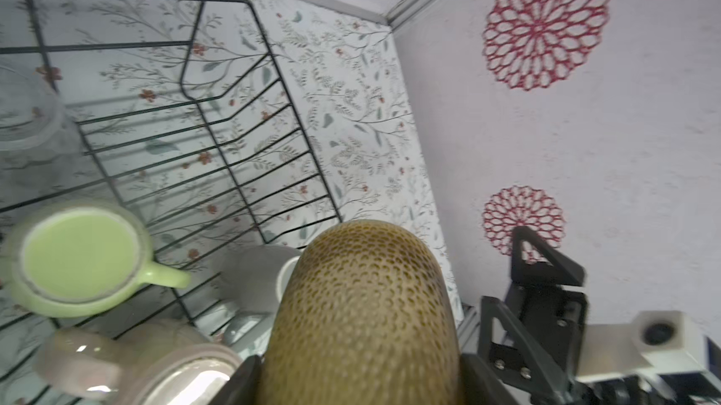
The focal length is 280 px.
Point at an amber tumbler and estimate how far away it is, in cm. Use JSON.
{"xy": [361, 397], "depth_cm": 6.4}
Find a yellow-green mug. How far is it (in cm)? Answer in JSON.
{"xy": [75, 257], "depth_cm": 17.1}
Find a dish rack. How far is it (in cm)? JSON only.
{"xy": [263, 227], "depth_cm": 39.0}
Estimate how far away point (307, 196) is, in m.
0.447
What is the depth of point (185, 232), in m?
0.325
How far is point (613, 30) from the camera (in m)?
0.479
